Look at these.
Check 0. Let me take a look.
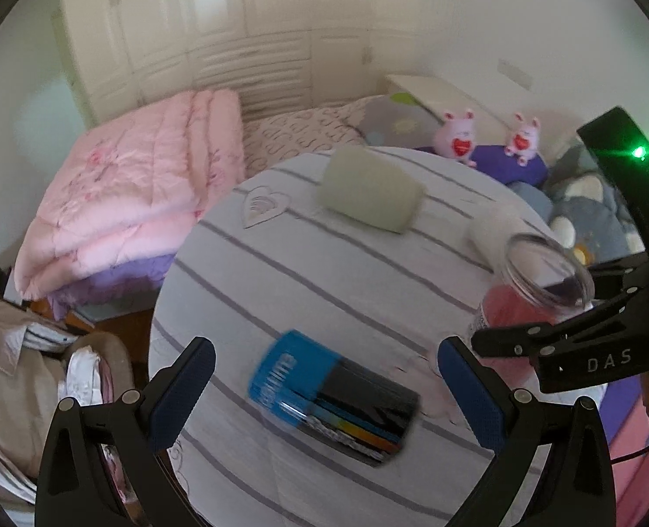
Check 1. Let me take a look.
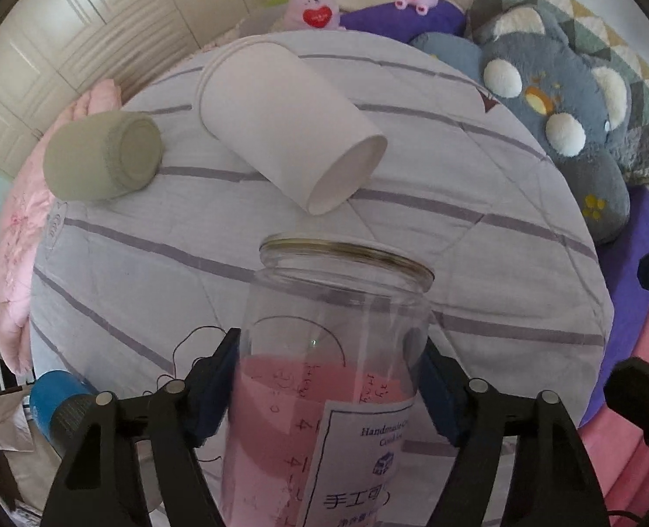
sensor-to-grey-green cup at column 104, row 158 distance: 13 centimeters
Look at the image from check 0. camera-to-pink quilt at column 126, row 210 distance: 59 centimeters
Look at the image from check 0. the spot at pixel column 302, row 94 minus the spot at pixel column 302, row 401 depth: 147 centimeters
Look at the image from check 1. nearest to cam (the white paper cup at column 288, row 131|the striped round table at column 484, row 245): the white paper cup
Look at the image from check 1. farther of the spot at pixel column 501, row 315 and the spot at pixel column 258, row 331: the spot at pixel column 501, row 315
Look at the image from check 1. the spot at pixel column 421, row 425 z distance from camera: 11 centimeters
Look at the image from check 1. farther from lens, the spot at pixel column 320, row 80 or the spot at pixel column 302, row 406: the spot at pixel column 320, row 80
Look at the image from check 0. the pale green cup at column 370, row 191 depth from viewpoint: 26 centimeters
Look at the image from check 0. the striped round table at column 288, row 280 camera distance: 27 centimeters
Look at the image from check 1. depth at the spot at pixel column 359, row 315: 7 centimeters
